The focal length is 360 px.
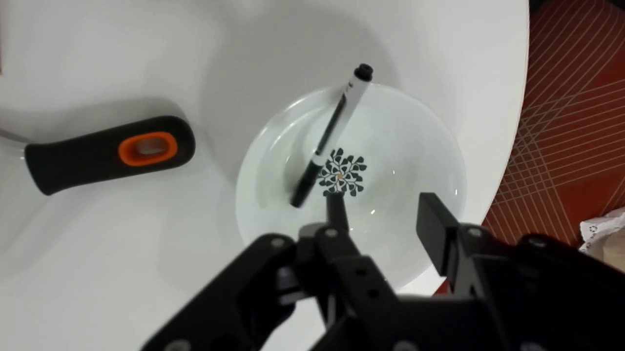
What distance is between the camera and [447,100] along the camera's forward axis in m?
0.280

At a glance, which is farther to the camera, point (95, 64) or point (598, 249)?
point (598, 249)

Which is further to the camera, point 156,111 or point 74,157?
point 156,111

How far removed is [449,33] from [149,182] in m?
0.251

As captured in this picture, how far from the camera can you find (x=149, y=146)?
240 millimetres

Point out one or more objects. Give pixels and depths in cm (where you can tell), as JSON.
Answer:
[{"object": "bowl", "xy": [406, 151], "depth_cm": 26.5}, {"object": "marker", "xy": [331, 131]}]

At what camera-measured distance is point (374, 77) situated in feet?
0.880

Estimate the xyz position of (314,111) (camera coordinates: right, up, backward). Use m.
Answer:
(-0.001, 0.041, -0.221)

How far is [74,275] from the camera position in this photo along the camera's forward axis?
11.47 inches

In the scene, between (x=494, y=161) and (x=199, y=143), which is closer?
(x=199, y=143)

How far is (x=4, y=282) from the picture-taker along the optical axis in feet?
0.939

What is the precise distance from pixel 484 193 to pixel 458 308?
24.5 cm

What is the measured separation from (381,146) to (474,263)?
17.9 centimetres

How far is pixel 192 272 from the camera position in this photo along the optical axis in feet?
0.995

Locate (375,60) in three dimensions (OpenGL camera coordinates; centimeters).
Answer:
(4.4, 8.6, -26.4)

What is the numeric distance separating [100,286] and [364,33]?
11.45 inches

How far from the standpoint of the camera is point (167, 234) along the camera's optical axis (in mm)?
289

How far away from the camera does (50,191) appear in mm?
237
